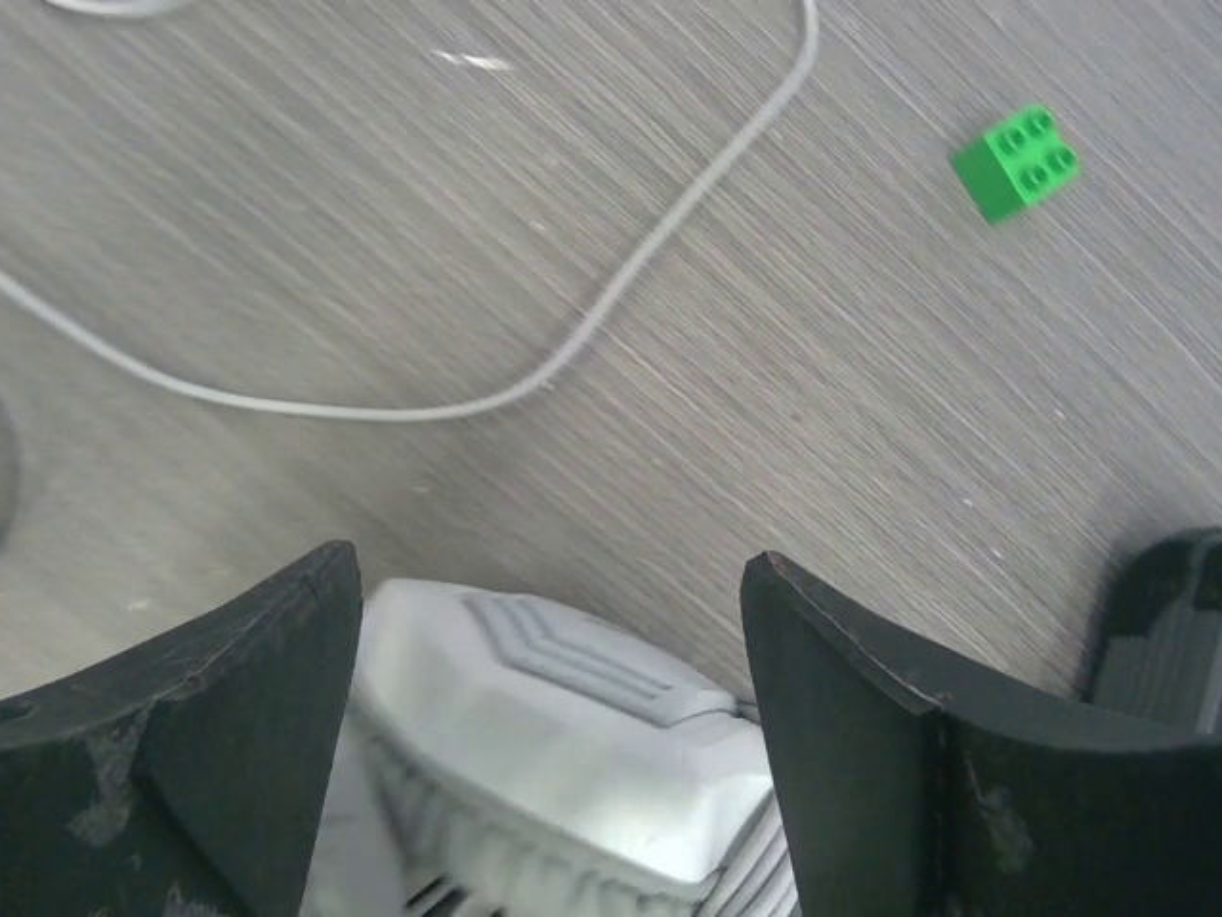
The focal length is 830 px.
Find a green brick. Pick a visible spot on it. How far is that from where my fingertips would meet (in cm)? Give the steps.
Where the fingertips would meet: pixel (547, 569), depth ≈ 14.9 cm
Green brick: pixel (1016, 163), depth ≈ 30.9 cm
Ahead = object depth - fingertip depth = 30.9 - 14.9 = 16.0 cm
Right of the fingertips ≈ 17.3 cm
Down from the fingertips ≈ -13.3 cm
Total distance = √(ahead² + right² + down²) = √(16.0² + 17.3² + (-13.3)²) = 27.1 cm
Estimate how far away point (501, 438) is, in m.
0.264
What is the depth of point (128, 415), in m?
0.237
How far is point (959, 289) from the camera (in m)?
0.317
